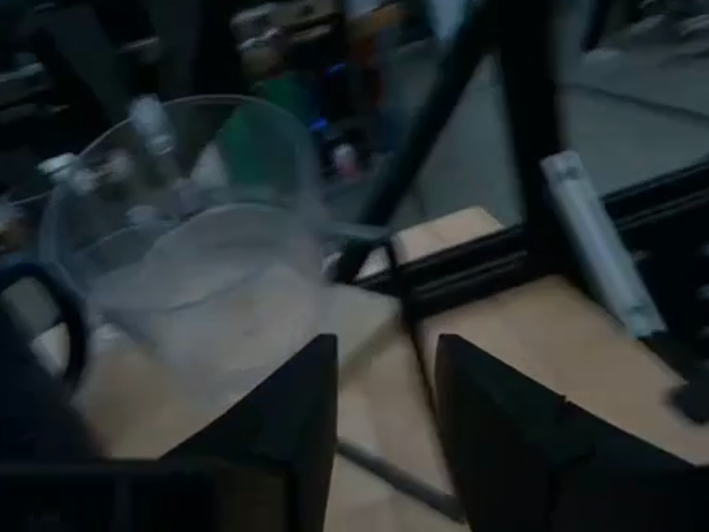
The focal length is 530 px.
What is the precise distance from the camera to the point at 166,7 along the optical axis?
20.4cm

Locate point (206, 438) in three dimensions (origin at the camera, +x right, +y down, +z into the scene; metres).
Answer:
(-0.018, 0.021, 0.064)

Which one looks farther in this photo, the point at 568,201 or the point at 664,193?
the point at 664,193

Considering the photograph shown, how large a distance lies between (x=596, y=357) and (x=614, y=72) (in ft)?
13.049

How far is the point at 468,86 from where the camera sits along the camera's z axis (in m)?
0.388

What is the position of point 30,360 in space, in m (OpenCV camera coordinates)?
(-0.096, 0.028, 0.153)

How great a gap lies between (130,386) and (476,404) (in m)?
0.186

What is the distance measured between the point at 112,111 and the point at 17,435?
0.116m

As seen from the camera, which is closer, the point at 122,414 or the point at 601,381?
the point at 122,414

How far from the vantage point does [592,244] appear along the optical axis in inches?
15.58

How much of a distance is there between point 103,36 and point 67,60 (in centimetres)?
1.7

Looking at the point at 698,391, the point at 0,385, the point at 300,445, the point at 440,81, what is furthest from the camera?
the point at 440,81

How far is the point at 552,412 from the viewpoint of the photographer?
2.79 inches

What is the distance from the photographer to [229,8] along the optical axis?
0.212m

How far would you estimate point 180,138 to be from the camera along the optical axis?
181mm

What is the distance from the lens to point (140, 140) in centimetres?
17.6

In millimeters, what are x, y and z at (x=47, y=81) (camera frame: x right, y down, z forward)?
(-124, -74, 210)

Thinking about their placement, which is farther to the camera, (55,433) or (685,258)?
(685,258)

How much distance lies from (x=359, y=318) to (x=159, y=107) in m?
0.111

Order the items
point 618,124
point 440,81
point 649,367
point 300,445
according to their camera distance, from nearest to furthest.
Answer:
point 300,445 → point 649,367 → point 440,81 → point 618,124

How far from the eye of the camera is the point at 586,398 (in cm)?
33.7

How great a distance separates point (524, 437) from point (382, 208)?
35.1 centimetres

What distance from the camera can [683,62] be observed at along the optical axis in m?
3.410
